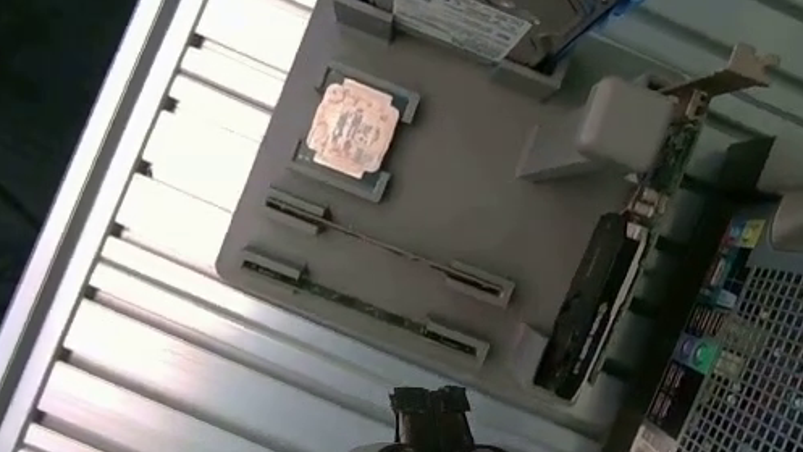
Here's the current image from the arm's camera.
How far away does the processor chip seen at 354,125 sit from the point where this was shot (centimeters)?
34.8 cm
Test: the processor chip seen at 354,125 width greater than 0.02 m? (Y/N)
Y
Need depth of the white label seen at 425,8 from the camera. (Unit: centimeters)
29.9 cm
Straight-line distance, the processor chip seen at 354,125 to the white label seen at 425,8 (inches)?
3.1 in
